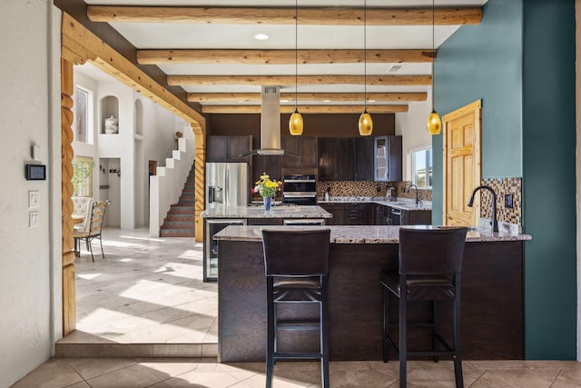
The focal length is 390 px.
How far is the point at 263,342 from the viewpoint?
3016 millimetres

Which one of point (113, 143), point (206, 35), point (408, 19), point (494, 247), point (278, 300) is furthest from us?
point (113, 143)

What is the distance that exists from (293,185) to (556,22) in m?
6.16

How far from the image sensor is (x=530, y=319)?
119 inches

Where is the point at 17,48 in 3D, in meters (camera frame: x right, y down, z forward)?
(-1.87, -1.00, 2.67)

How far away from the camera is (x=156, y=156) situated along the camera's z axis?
1238 cm

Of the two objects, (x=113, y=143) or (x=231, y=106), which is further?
(x=113, y=143)

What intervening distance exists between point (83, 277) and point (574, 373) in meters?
5.42

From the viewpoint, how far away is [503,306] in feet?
9.96

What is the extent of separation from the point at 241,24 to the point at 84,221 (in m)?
4.25

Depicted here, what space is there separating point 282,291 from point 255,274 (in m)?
0.51

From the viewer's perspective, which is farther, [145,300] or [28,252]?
[145,300]

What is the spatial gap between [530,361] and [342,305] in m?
1.53

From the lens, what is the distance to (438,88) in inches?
187

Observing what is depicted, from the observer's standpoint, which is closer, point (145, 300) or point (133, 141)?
point (145, 300)

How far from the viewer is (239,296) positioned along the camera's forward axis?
301 centimetres

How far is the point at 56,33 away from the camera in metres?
3.09

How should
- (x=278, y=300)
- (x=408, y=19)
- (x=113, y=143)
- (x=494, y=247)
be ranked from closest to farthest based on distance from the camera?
(x=278, y=300)
(x=494, y=247)
(x=408, y=19)
(x=113, y=143)

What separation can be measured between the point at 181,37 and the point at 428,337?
4094 millimetres

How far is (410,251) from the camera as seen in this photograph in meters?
2.47

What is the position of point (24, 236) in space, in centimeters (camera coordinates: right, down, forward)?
(-188, 30, 276)

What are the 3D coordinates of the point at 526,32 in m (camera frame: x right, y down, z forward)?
(1.84, -1.26, 3.03)

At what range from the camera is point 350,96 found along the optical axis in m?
7.41
